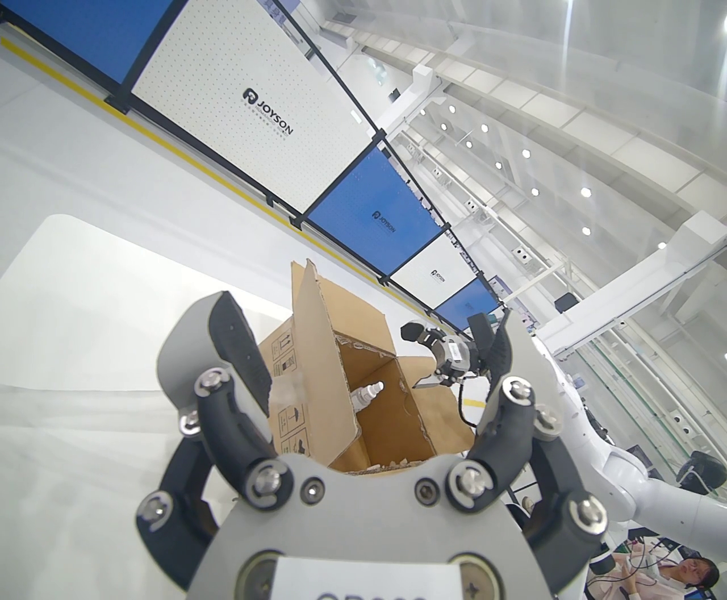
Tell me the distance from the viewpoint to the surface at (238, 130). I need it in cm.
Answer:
Roughly 200.5 centimeters from the viewpoint.
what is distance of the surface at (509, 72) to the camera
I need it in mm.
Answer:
Looks like 5074 millimeters.
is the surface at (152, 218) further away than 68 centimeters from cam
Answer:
yep
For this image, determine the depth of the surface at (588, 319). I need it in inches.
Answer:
Approximately 187.5 inches.
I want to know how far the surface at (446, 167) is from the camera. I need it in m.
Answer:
The surface at (446, 167) sits about 7.026 meters away.
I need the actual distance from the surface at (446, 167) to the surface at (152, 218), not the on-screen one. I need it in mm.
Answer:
Somewhere around 7162 millimeters.
